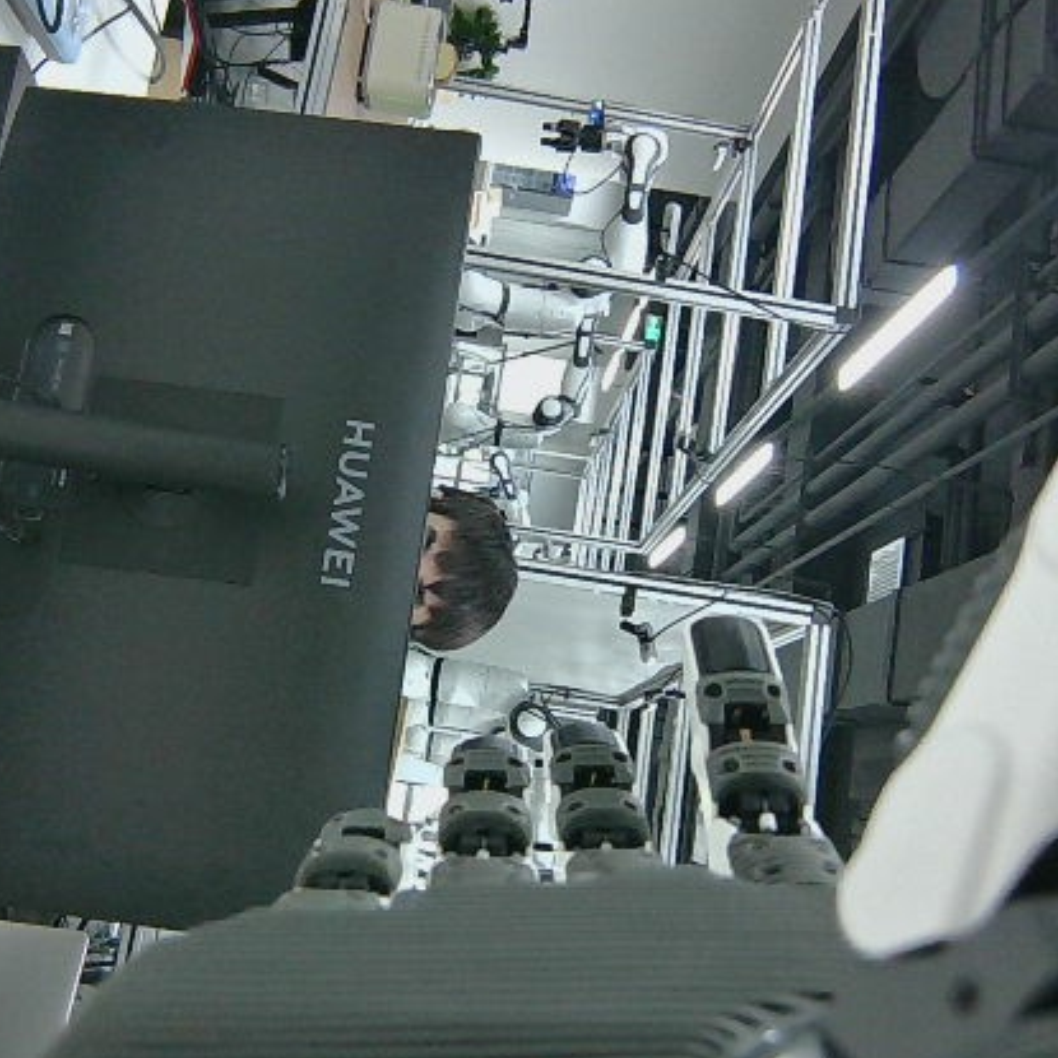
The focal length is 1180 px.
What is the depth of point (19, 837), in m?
0.700
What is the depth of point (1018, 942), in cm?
7.6
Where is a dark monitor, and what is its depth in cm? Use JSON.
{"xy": [136, 697], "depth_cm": 70.8}
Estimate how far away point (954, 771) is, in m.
0.087
